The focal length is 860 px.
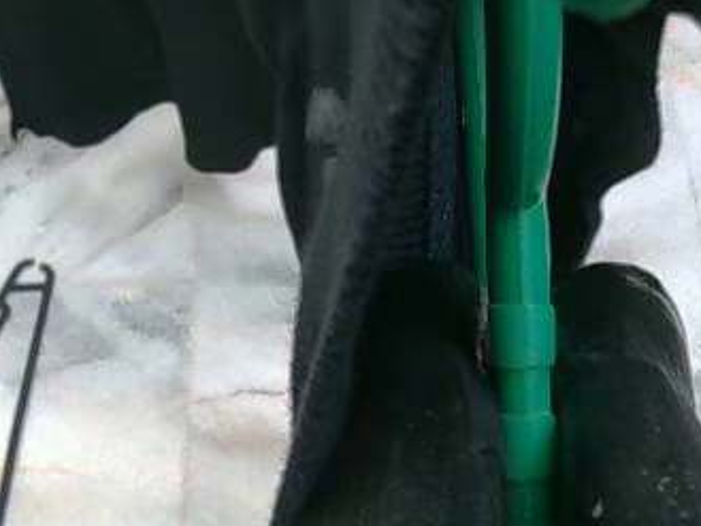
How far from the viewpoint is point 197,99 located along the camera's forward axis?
2.778ft

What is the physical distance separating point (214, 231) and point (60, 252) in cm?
17.6

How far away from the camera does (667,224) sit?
1.000 meters

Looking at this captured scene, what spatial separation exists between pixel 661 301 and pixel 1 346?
97.7 cm

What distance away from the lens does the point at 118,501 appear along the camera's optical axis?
34.53 inches

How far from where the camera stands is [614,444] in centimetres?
6.3

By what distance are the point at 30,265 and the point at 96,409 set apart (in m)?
0.204

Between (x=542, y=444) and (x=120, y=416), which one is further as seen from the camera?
(x=120, y=416)

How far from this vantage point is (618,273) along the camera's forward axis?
9.0 centimetres

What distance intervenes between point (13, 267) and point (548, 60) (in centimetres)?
102.8

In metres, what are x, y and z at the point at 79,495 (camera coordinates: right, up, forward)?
(-0.269, -0.233, 0.884)

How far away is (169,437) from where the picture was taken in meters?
0.904

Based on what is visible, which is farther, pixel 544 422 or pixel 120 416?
pixel 120 416

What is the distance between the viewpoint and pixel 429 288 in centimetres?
7.9

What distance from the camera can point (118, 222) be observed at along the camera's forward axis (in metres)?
1.040

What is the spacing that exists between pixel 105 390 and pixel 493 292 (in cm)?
91.2

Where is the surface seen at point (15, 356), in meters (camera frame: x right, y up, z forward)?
(-0.360, -0.102, 0.964)

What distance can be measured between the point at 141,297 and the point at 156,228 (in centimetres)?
9.0

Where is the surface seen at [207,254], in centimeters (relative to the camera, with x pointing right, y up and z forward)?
(-16.3, 0.9, 100.8)

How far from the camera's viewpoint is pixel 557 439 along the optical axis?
0.070 metres
